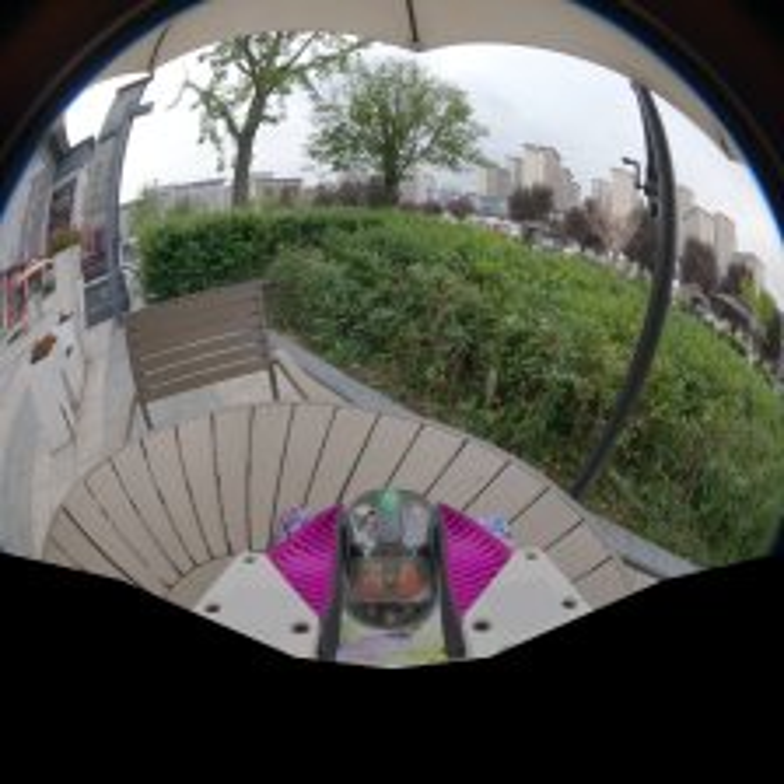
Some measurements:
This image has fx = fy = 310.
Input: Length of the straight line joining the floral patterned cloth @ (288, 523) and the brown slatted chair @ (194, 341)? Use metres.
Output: That's roughly 0.76 metres.
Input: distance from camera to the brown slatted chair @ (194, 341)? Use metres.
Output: Approximately 0.80 metres.
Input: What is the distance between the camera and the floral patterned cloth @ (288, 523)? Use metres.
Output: It's roughly 0.31 metres from the lens.
